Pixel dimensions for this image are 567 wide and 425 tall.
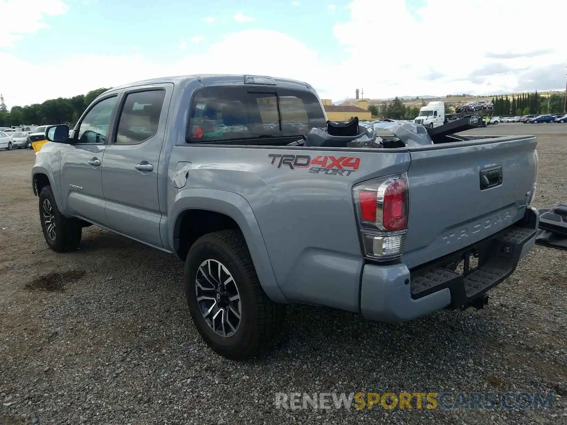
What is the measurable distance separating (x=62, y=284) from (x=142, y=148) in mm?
1954

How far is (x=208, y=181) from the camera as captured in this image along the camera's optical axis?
2.86 metres

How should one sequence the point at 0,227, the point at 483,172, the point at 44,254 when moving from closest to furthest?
1. the point at 483,172
2. the point at 44,254
3. the point at 0,227

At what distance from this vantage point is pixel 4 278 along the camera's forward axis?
4730 mm

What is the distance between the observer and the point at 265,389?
265 cm

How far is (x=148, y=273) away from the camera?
4.72 meters

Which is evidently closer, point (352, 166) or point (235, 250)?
point (352, 166)

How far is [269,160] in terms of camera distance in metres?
2.50

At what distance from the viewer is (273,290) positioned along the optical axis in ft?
8.34

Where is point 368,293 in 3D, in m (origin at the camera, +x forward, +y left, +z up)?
(2.13, -0.42, -0.40)

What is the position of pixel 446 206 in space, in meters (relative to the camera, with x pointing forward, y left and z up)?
(2.32, -0.88, 0.03)

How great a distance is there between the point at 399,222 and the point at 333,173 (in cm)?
42

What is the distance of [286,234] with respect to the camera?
7.89 ft

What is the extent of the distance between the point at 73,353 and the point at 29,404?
56 centimetres

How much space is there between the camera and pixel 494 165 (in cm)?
263

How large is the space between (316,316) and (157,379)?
135cm

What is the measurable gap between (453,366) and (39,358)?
2895 mm

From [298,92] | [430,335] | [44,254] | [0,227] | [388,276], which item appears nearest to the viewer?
[388,276]

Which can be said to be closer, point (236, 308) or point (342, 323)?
point (236, 308)

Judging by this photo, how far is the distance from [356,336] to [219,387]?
3.65 feet

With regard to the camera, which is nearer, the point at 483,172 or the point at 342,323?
the point at 483,172

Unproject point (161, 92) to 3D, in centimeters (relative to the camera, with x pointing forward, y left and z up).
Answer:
(354, 101, 100)

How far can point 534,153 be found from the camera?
315 cm
